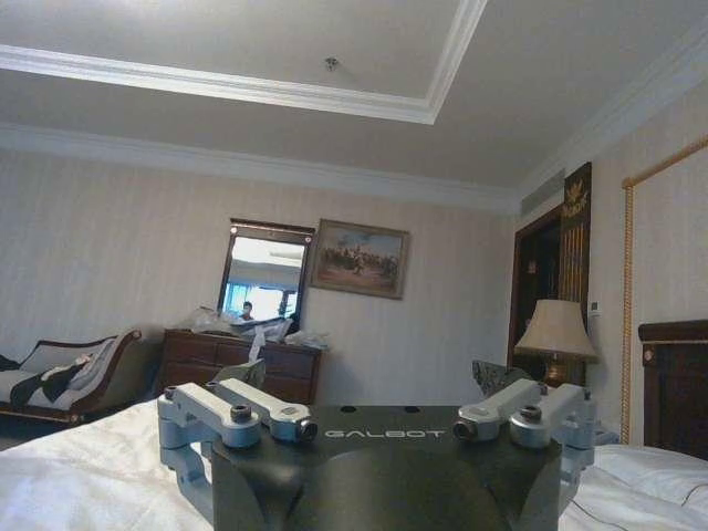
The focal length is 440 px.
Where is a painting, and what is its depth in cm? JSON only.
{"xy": [360, 259], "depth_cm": 383.5}
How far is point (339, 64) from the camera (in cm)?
269.9
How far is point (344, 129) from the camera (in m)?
3.272
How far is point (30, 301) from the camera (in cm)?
370.5
